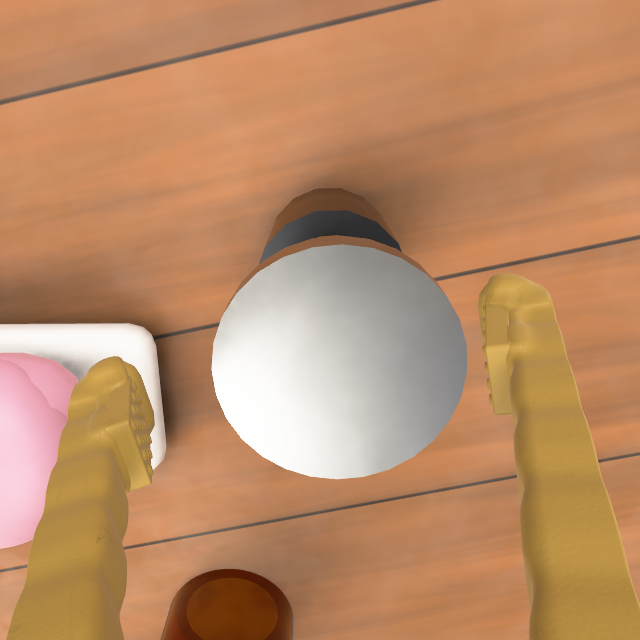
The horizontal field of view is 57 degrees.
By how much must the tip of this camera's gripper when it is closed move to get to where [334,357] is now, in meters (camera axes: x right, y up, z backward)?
(0.007, -0.001, -0.002)

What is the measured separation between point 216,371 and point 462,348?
2.87 inches

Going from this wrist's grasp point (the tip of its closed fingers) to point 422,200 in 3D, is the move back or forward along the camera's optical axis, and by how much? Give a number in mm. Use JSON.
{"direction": "forward", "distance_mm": 147}

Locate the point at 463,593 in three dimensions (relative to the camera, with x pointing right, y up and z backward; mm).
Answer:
(99, -189, -410)

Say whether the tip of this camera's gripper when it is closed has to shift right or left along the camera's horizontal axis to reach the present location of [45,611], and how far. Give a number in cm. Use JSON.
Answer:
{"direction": "left", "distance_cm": 3.7}

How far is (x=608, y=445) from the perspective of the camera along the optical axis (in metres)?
0.372

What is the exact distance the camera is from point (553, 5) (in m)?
0.289

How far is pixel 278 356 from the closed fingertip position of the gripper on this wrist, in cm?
1.0

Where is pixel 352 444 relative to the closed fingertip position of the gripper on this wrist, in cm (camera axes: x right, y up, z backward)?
(1.3, -2.9, -1.2)

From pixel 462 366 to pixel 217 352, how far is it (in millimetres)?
73

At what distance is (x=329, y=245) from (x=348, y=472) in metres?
0.073

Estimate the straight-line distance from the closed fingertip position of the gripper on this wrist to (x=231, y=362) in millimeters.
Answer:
24

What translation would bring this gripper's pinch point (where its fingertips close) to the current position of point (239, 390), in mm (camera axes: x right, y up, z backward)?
(-22, -11, -5)

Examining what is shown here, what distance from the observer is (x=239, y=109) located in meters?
0.304

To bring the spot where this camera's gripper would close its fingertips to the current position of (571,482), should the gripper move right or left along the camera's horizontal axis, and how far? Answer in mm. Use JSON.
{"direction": "right", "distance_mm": 39}

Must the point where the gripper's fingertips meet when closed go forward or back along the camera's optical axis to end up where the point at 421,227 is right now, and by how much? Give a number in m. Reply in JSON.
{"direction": "forward", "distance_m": 0.152}

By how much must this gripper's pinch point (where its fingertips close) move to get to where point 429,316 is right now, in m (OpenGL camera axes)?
(0.034, 0.011, 0.002)

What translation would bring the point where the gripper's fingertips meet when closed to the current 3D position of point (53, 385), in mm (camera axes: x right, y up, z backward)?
(-124, -21, -108)

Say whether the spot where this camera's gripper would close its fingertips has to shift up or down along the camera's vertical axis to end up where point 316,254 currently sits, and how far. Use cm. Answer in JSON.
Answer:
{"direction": "up", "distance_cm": 2.8}

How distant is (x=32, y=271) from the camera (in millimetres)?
332
